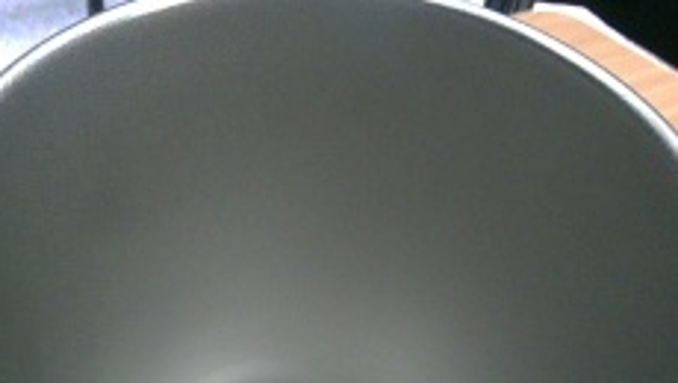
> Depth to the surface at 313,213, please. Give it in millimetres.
117 millimetres
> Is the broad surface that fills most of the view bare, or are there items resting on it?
The broad surface appears bare, with no items resting on it.
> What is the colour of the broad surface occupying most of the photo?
Dark grey
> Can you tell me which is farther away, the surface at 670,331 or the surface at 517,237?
the surface at 517,237
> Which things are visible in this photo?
A large object with a curved, shiny rim is visible, along with part of a wood-like surface and some indistinct background items.
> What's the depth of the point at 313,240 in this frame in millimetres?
120 millimetres
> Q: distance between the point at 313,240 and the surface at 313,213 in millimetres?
6 millimetres
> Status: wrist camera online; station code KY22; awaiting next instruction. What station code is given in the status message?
KY22
